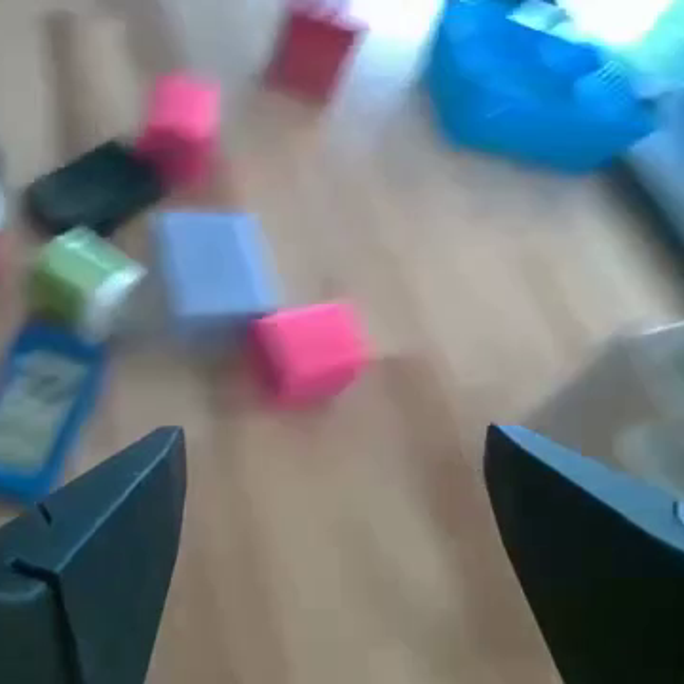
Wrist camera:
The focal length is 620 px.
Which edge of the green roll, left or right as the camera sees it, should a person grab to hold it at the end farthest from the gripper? Left
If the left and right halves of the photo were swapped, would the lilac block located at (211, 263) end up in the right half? Yes
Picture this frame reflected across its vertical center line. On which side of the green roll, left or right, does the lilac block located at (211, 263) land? Left
